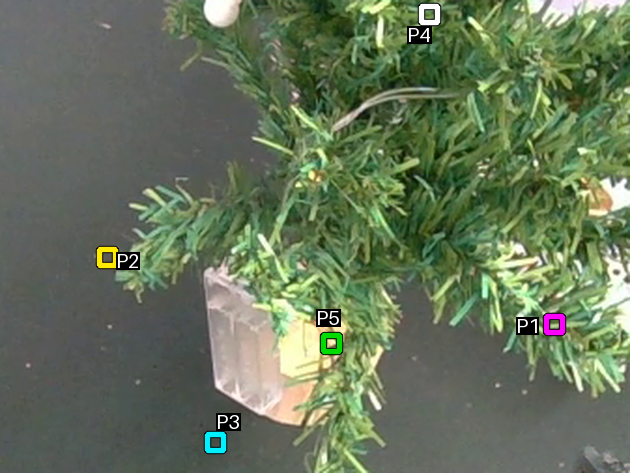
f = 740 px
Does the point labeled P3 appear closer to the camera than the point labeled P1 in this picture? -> no
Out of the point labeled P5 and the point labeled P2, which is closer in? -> the point labeled P5
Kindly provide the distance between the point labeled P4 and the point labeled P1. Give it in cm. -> 13 centimeters
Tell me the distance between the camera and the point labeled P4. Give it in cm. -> 27 centimeters
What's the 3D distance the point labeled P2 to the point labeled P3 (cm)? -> 15 centimeters
